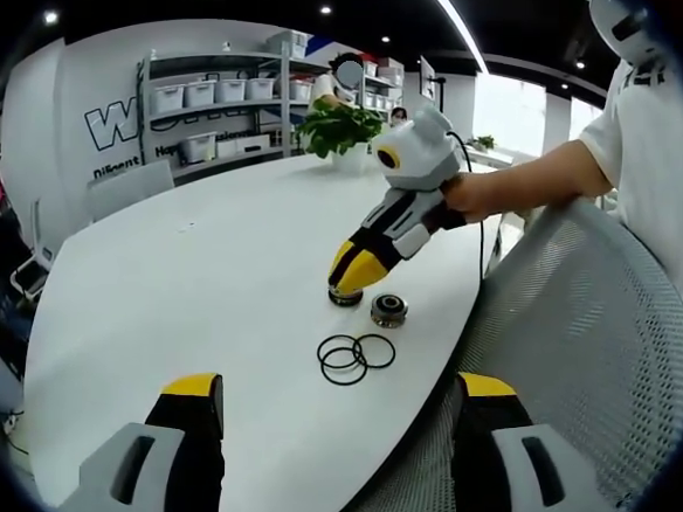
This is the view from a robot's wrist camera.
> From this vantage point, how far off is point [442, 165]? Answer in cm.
~20.3 centimetres
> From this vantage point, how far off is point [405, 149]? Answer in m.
~0.203 metres
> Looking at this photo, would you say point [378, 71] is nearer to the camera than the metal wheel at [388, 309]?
No
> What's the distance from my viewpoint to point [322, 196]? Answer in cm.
~66.1 centimetres
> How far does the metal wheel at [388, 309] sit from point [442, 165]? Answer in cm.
~15.7 centimetres
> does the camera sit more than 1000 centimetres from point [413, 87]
No
